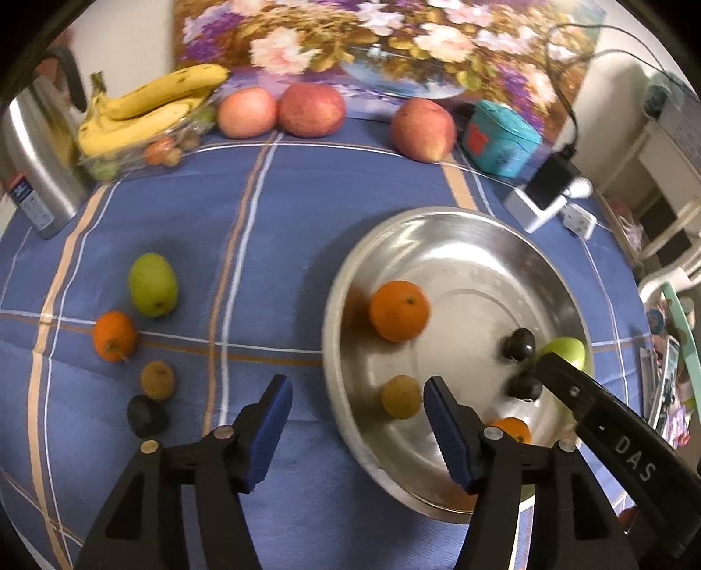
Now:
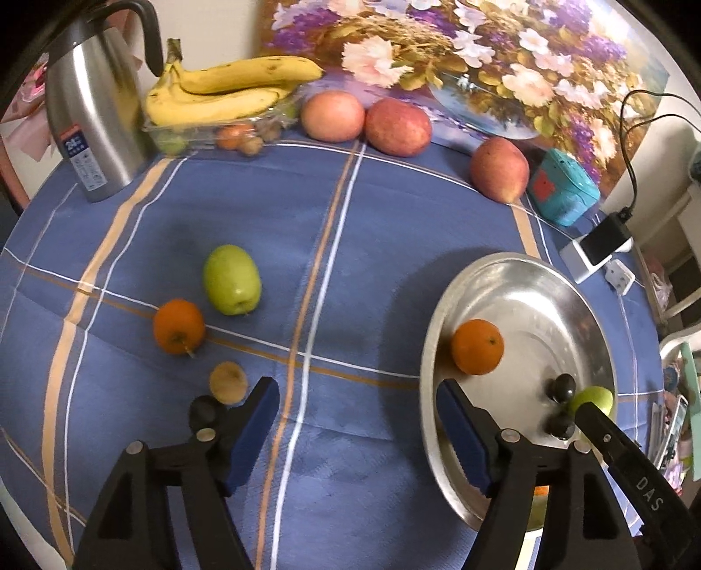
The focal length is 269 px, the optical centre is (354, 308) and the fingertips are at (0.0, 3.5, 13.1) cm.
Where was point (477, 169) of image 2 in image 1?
[398, 133]
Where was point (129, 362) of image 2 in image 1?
[84, 378]
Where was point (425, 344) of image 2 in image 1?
[326, 315]
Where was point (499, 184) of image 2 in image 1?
[421, 144]
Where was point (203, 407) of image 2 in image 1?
[138, 406]
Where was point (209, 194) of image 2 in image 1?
[137, 211]
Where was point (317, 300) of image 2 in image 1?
[230, 290]
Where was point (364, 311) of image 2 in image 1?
[276, 292]
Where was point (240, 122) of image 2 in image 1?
[159, 138]
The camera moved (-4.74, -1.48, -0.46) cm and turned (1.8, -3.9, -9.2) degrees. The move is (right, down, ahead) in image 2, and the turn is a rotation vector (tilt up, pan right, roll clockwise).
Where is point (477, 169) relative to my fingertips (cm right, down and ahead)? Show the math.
Same point in image 1: (398, 133)
Lens distortion: too large to triangulate
Estimated depth: about 25.3 cm
Right of the camera: about 14.0 cm
Down from the camera: about -15.7 cm
From the fingertips = (right, down, depth) - fingertips = (14.0, -15.7, 25.3) - (0.0, 3.5, 13.1) = (14.0, -19.2, 12.2) cm
Is that point where the fingertips would close? no
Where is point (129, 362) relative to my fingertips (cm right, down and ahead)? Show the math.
Same point in image 1: (84, 378)
Lens distortion: too large to triangulate
Estimated depth: about 14.5 cm
Right of the camera: about -16.8 cm
Down from the camera: about 4.0 cm
From the fingertips = (right, down, depth) - fingertips = (-16.8, 4.0, 14.5) - (0.0, 3.5, 13.1) = (-16.8, 0.5, 1.4) cm
Is that point where the fingertips would close? no
